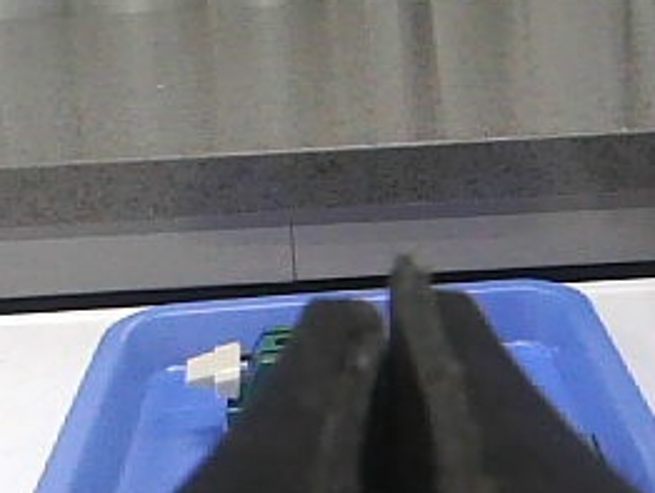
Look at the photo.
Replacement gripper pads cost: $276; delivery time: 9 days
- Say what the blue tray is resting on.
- The blue tray is resting on a white surface.
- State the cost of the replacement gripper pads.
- The replacement gripper pads cost $276.
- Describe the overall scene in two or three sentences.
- A dark gripper reaches over a blue tray sitting on a white surface. Inside the tray is a green item with a whitish piece attached to its side. Behind the tray there is a grey ledge with a pale, streaky surface above it.
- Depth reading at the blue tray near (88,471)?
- The range from the camera to the blue tray near (88,471) is 0.552 m.
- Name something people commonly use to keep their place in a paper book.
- A bookmark
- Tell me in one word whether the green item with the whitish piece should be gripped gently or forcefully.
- Gently
